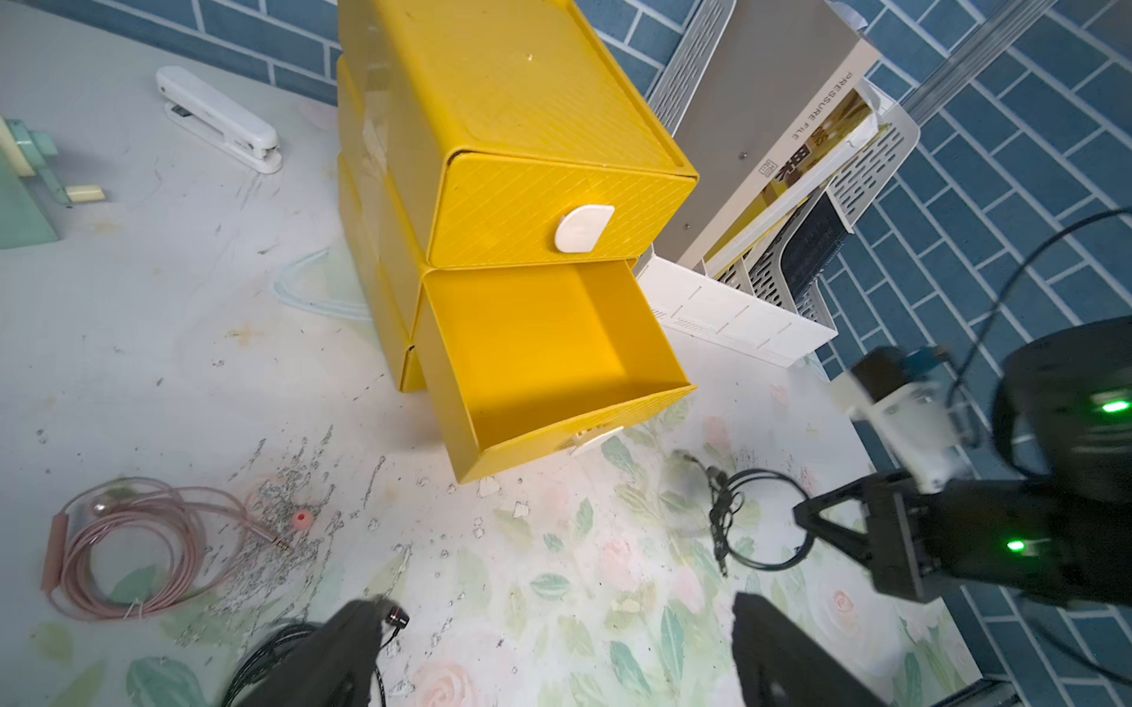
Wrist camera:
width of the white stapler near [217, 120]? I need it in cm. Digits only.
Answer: 4.6
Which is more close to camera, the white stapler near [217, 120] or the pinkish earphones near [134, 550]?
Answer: pinkish earphones
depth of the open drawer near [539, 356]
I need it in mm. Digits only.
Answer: 323
